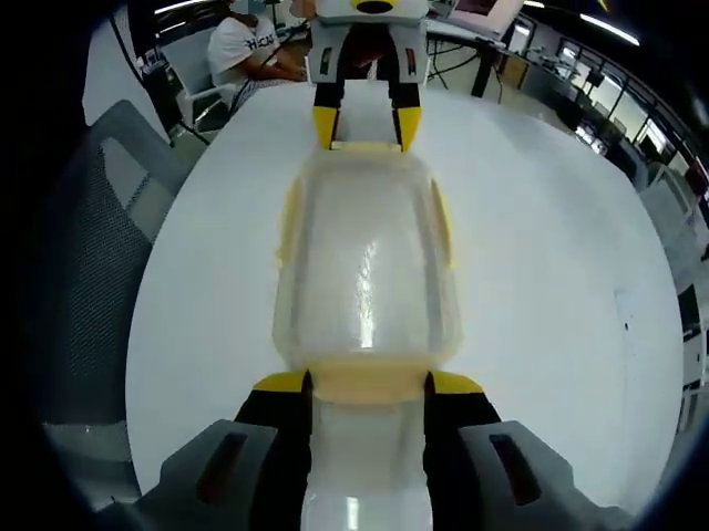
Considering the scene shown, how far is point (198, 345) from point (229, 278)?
0.063m

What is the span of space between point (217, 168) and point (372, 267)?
0.240 meters

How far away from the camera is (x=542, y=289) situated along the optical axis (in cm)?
17.4

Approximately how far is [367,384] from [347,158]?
18.7cm

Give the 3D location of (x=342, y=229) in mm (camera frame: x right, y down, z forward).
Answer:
(-15, -30, 172)

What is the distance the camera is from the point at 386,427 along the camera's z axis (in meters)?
0.129

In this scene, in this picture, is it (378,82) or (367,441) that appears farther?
(378,82)

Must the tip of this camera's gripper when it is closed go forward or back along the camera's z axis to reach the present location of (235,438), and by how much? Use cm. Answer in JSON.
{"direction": "back", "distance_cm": 7.9}

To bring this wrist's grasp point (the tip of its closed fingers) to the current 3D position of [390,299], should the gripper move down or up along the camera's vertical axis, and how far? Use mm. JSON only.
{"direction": "up", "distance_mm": 36}

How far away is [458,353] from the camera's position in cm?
15.1

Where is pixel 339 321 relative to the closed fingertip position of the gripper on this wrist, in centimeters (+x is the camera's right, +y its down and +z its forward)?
(-2.6, -2.4, 1.3)

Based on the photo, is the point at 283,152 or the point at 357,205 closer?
the point at 357,205

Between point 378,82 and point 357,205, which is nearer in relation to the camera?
point 357,205

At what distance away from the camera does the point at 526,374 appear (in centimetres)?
14.2

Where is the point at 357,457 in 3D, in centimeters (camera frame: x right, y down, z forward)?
(-0.4, 12.4, 11.9)

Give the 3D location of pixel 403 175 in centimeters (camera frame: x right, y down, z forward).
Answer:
(3.7, -8.6, 20.0)

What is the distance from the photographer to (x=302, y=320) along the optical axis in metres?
0.141

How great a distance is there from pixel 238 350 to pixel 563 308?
28.8cm

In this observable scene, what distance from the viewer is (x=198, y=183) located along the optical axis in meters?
0.224

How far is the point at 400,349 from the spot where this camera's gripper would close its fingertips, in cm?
1.4

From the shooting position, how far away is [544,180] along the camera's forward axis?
9.76 inches

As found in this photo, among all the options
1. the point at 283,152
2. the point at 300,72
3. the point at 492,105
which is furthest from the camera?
the point at 300,72

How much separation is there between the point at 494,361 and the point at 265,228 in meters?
0.218

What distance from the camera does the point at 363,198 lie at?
186 mm

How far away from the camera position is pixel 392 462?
0.383 feet

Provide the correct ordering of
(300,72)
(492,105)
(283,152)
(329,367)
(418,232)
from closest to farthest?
(329,367) → (418,232) → (283,152) → (492,105) → (300,72)

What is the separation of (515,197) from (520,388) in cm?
20.6
